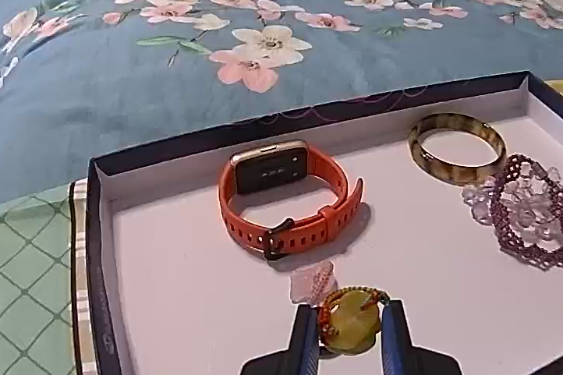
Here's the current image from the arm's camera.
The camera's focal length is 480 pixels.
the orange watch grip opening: 68 millimetres
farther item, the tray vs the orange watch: the orange watch
